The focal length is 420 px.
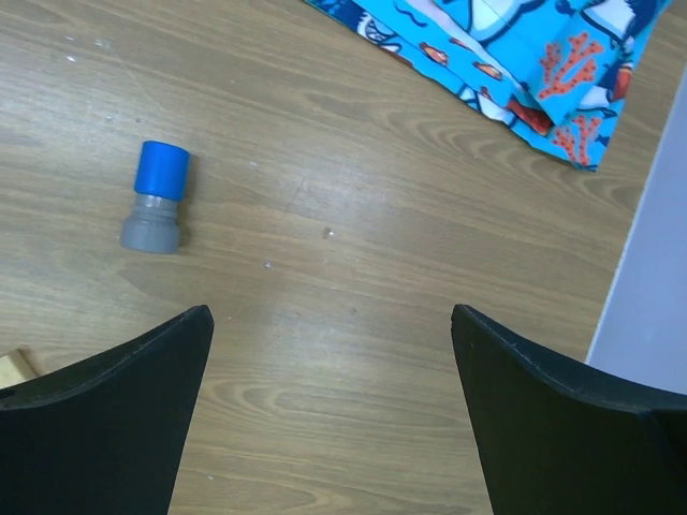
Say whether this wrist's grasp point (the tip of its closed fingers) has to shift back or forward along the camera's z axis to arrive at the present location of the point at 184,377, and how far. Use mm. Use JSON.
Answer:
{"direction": "back", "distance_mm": 25}

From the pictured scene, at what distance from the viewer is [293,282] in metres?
0.293

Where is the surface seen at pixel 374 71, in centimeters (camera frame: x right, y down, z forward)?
(1.9, -12.8, 28.4)

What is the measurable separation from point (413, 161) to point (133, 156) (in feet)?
0.606

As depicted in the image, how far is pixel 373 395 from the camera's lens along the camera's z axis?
31.8 cm

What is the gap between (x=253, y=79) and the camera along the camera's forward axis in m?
0.269

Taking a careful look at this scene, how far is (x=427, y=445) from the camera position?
33.5 centimetres

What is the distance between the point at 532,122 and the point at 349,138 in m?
0.137

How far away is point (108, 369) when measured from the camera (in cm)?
9.1

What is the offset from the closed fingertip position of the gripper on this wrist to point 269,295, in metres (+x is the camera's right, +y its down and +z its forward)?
(-0.047, 0.005, 0.142)

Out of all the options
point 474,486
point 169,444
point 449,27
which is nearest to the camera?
point 169,444

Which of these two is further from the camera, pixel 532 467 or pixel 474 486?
pixel 474 486

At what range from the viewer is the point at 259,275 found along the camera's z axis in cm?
28.8

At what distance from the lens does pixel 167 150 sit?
24.2 centimetres

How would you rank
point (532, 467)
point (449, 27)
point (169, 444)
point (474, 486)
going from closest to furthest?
point (532, 467) → point (169, 444) → point (449, 27) → point (474, 486)

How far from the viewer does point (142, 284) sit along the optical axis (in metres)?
0.274

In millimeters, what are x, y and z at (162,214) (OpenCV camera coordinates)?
(-108, -27, 246)

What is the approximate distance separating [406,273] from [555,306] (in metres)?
0.133

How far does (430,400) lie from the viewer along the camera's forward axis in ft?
1.079

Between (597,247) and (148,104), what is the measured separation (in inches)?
13.73

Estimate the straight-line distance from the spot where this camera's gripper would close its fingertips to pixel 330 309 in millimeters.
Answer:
153

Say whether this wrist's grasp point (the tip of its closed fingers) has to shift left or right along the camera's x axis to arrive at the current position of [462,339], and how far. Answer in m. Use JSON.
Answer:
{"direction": "right", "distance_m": 0.044}

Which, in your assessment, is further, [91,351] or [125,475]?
[91,351]

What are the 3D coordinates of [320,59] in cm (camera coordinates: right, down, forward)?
(-1.7, -13.2, 27.6)

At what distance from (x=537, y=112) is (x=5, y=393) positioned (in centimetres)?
33.3

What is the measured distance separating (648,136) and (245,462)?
1.332 feet

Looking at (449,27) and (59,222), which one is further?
(449,27)
